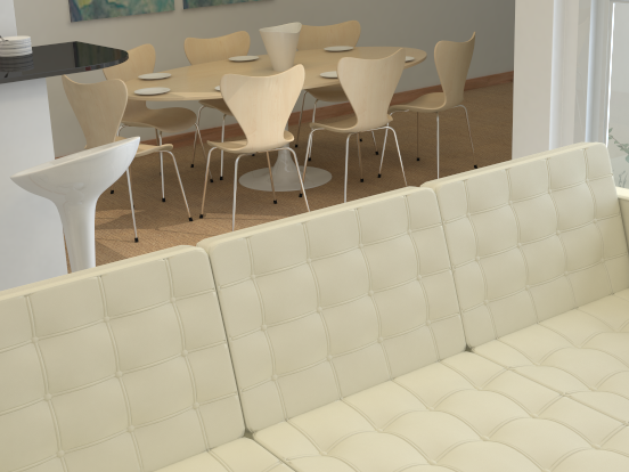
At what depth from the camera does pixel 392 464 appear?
8.03 ft

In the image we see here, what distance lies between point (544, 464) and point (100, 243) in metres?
3.55

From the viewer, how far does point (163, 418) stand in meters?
2.45

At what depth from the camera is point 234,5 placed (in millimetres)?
7650

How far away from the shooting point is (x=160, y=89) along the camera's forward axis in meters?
5.86

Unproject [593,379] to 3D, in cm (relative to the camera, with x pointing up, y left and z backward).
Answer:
(-40, -77, -286)

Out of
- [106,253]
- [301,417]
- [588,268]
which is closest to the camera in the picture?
[301,417]

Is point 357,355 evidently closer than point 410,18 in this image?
Yes

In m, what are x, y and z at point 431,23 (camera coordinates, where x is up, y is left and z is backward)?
(1.88, -1.03, -8.92)

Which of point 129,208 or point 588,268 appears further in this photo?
point 129,208

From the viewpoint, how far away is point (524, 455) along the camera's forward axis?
249 centimetres

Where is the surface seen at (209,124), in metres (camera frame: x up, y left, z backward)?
(0.86, 0.82, -7.76)

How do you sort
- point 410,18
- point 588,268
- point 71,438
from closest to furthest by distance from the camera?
point 71,438 → point 588,268 → point 410,18

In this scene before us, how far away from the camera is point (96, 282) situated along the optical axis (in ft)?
7.76

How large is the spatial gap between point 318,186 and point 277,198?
1.17ft

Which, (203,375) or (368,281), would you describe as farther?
(368,281)

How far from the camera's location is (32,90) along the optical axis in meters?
3.61

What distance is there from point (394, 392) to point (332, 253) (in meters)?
0.42

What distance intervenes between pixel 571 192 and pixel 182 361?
1.49 m

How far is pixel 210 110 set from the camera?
25.4 ft

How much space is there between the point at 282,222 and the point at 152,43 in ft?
16.1

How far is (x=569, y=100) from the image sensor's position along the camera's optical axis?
211 inches

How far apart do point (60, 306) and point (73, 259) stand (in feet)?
3.92
